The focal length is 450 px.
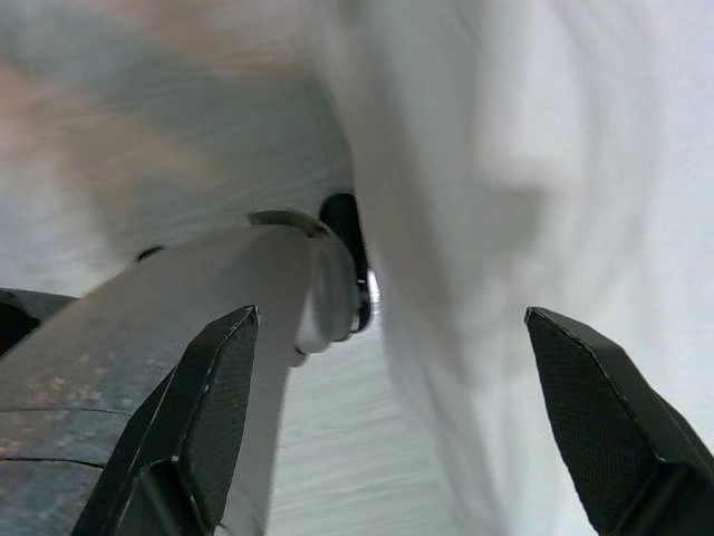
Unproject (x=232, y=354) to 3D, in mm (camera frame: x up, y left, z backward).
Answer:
(-19, 25, -91)

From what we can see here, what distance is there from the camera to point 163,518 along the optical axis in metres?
0.071

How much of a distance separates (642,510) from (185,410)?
0.248ft

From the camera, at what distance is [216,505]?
8.2 cm

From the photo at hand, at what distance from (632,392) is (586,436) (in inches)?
0.56

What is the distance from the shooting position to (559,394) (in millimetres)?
96

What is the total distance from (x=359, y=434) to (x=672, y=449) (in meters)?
0.691

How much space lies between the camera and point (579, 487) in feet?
0.290

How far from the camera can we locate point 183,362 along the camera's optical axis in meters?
0.087

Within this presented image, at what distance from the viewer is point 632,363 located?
0.083m

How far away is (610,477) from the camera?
0.078m

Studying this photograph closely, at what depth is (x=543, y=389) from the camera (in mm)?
105

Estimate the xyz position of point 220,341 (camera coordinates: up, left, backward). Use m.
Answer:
(-0.016, 0.027, -0.090)

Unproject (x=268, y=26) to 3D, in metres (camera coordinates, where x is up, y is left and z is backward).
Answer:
(0.302, 0.115, -0.578)

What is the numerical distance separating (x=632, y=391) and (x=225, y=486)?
0.075 meters

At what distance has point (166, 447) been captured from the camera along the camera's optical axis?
69 mm
